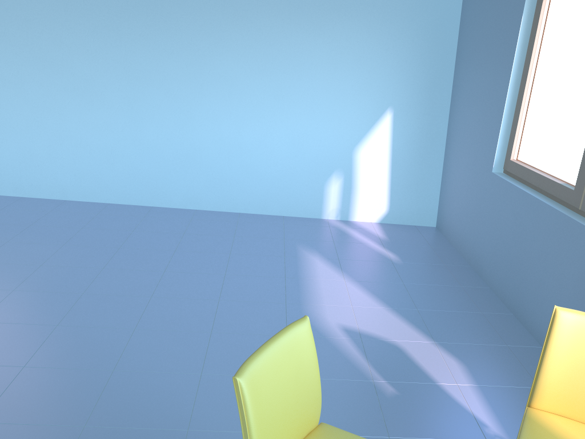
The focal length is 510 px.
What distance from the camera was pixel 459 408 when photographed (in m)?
2.16

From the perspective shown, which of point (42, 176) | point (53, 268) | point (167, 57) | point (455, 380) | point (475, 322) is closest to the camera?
point (455, 380)

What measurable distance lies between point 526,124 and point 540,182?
492mm

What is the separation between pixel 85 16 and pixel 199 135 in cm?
128

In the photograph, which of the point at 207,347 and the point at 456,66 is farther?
the point at 456,66

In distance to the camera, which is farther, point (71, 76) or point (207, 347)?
point (71, 76)

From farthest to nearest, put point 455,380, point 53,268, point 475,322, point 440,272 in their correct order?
point 440,272, point 53,268, point 475,322, point 455,380

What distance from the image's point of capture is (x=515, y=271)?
3.02m

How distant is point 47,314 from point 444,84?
11.3 feet

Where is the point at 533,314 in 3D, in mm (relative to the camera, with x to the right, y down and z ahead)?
(1324, 519, 2778)

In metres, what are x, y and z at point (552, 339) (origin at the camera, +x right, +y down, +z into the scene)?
(0.80, 0.37, 1.56)

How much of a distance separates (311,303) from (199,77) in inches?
88.1

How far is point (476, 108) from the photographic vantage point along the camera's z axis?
12.3 ft

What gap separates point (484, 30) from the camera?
3.66 metres

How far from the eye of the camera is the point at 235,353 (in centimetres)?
244

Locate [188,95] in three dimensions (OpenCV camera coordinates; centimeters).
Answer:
(-87, -103, 421)

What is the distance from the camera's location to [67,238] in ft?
12.1

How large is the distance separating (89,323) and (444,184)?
303 cm

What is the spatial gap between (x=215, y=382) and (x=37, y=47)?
3320 mm

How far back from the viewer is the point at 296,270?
11.2ft

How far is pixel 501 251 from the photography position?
10.5ft

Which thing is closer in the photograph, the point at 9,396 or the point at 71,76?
the point at 9,396

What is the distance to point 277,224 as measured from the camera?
14.0 ft
